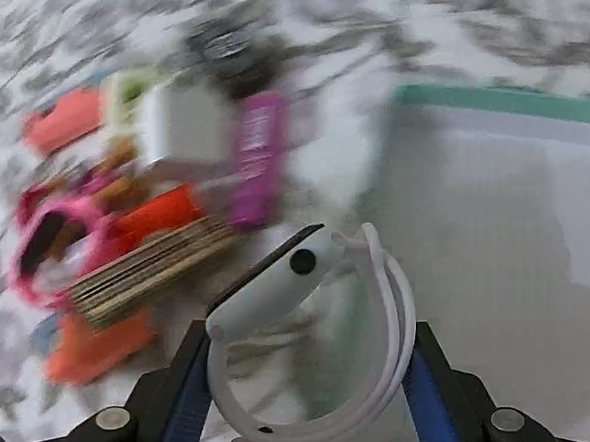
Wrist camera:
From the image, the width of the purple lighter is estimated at 2.4 cm.
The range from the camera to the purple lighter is 24.4 cm.
